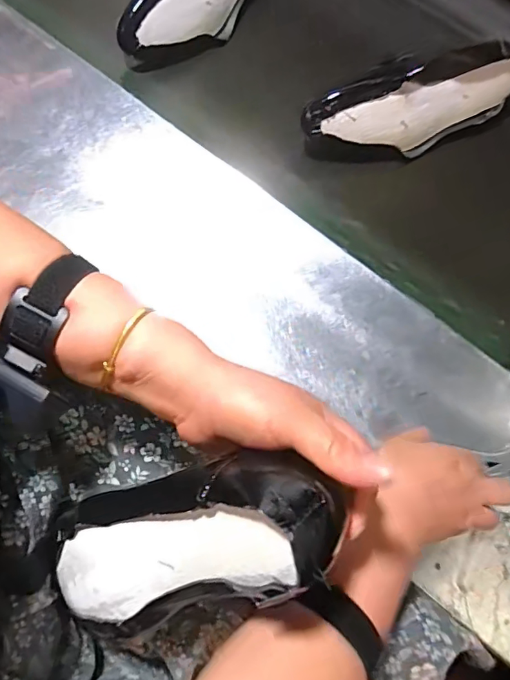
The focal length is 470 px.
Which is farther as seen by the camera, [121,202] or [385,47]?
[385,47]

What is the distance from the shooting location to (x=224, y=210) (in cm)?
50.7

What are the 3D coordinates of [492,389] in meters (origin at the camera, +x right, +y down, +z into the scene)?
(0.236, 0.048, 0.485)

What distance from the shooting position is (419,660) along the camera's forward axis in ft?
1.269

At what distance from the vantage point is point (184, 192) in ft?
1.681

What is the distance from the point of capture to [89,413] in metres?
0.406

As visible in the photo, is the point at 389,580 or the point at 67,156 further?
the point at 67,156

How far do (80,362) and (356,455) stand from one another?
167 millimetres

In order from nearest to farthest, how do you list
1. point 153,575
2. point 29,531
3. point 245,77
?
point 153,575, point 29,531, point 245,77

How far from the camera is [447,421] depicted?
0.479m

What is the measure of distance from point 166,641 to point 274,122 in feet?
2.064

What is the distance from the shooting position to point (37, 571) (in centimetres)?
33.8

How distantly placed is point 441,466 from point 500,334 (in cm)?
21.3

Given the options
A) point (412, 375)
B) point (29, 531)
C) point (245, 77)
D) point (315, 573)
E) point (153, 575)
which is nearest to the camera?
point (315, 573)

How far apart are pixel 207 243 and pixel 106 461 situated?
0.242 m

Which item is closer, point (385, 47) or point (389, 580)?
point (389, 580)

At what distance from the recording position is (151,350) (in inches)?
10.89

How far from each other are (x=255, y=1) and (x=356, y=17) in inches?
5.79

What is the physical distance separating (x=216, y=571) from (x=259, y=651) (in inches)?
2.36

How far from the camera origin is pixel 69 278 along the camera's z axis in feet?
0.936

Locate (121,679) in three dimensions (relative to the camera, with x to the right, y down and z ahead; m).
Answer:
(-0.106, 0.267, 0.388)

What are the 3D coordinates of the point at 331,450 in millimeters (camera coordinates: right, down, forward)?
(38, 56, 246)

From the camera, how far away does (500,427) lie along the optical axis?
18.77 inches
